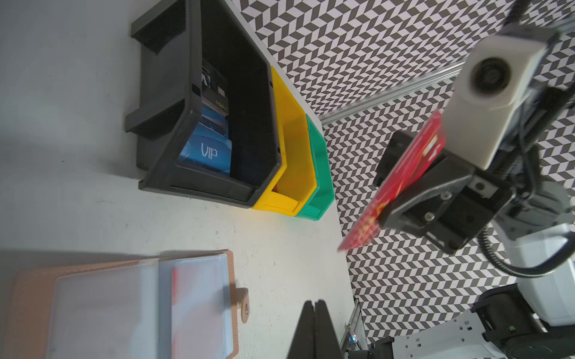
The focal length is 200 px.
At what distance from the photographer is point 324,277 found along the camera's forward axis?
55.8 centimetres

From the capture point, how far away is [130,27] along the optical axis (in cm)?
18.8

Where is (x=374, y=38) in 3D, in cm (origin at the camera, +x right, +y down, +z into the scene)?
(21.0, -41.6, 58.4)

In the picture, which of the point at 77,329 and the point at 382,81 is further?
the point at 382,81

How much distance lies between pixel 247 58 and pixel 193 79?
0.466 feet

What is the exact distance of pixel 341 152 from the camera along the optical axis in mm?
904

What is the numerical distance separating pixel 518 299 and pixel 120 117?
0.579 metres

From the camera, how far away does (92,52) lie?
0.515 ft

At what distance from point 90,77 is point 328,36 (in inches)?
21.73

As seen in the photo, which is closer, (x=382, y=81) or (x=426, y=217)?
(x=426, y=217)

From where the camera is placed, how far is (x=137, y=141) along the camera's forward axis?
6.78 inches

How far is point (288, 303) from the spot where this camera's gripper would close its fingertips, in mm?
291

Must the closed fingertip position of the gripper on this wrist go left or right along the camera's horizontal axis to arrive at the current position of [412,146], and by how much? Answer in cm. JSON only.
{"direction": "right", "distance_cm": 6.9}

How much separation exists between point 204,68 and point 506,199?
318 mm

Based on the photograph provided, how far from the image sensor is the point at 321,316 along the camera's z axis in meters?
0.079

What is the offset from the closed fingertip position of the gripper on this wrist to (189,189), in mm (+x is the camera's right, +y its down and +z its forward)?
(-98, -51, 78)

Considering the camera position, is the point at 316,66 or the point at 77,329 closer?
the point at 77,329

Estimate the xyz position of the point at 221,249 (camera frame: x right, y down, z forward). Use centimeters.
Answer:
(-9.6, 6.6, 23.9)

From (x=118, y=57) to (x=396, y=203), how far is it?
0.255 m

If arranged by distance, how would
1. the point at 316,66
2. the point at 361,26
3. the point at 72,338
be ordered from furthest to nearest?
the point at 316,66 > the point at 361,26 > the point at 72,338

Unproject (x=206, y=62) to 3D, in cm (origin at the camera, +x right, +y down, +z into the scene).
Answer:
(-11.9, -14.8, 24.7)

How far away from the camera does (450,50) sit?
27.34 inches

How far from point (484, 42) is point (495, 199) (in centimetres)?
10.5

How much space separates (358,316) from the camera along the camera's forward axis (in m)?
0.755

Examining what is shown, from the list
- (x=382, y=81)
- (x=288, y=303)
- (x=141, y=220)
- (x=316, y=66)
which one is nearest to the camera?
(x=141, y=220)

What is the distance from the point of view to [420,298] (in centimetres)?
74.6

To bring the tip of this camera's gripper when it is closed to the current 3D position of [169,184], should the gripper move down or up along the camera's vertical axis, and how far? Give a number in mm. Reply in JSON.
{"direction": "up", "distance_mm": 55}
